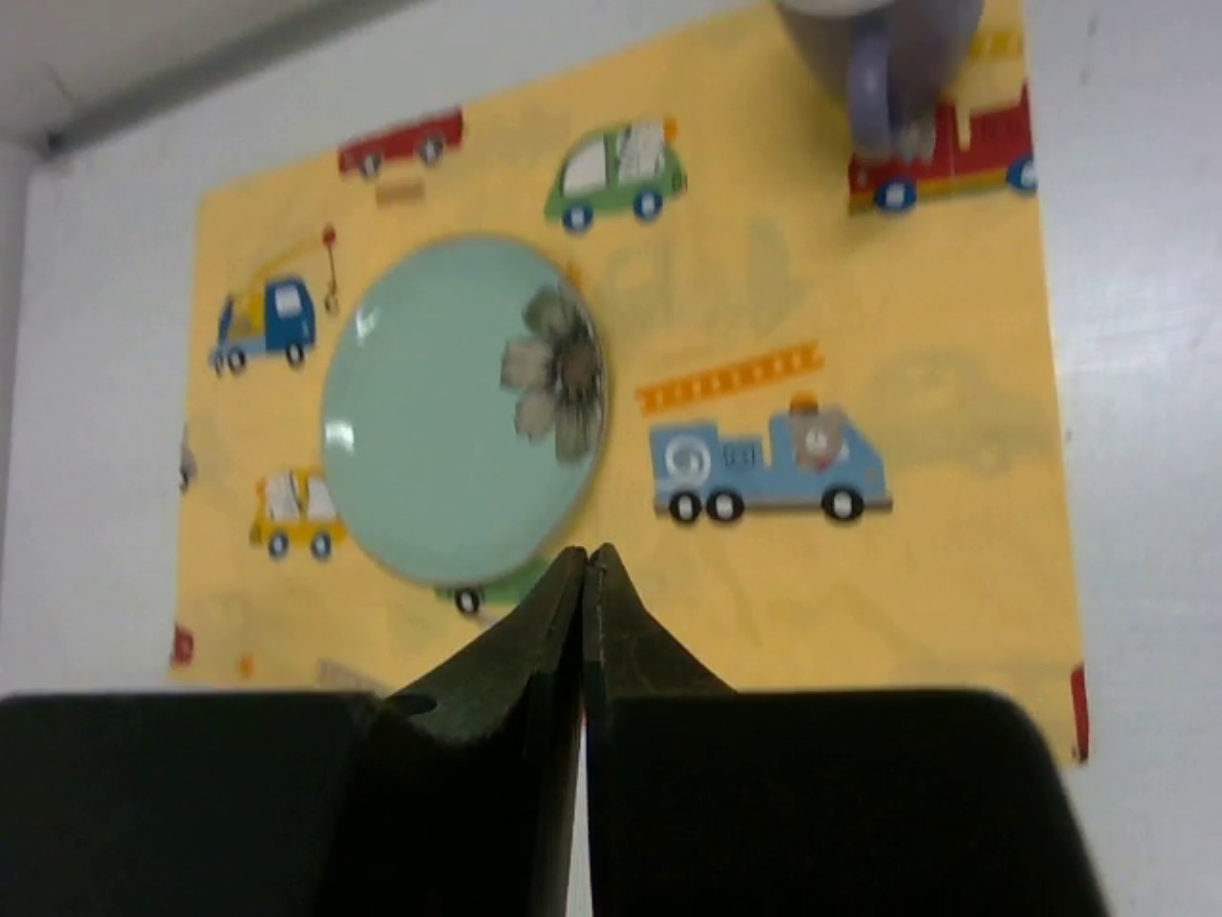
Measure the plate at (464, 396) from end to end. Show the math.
Actual size: about 20.1 cm
Edge pixels: (463, 235), (463, 585)
Size in the image = 585 - 235 = 350 px
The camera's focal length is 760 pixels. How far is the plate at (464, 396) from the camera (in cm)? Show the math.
Depth = focal length * actual size / size in the image = 760 * 20.1 / 350 = 43.6 cm
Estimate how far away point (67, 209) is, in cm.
67.0
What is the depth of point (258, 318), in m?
0.53
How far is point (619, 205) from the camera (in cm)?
40.9
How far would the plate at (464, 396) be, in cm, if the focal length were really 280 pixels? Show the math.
Depth = focal length * actual size / size in the image = 280 * 20.1 / 350 = 16.1 cm
